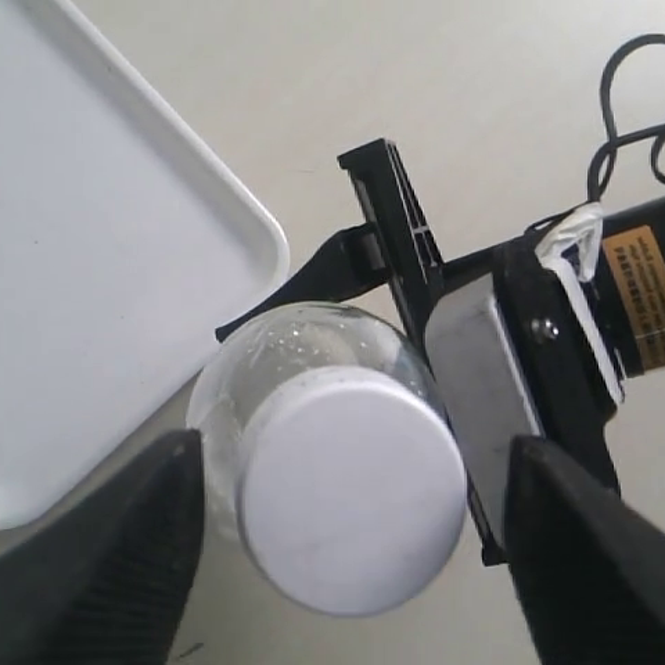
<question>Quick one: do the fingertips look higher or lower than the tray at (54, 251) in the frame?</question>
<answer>Lower</answer>
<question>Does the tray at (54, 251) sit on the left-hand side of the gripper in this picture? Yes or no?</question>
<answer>Yes</answer>
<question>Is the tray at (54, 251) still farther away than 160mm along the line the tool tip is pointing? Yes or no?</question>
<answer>Yes</answer>
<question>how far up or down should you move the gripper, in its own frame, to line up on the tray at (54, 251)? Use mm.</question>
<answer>21mm down</answer>
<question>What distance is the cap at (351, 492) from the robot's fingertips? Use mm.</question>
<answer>3mm</answer>
